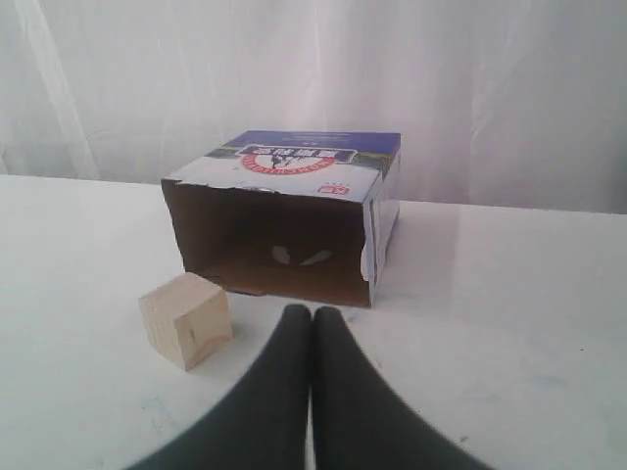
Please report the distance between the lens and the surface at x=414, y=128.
Approx. 78.7cm
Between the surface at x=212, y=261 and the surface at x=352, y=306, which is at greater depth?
The surface at x=212, y=261
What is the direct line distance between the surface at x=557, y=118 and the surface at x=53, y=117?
Approx. 96.1cm
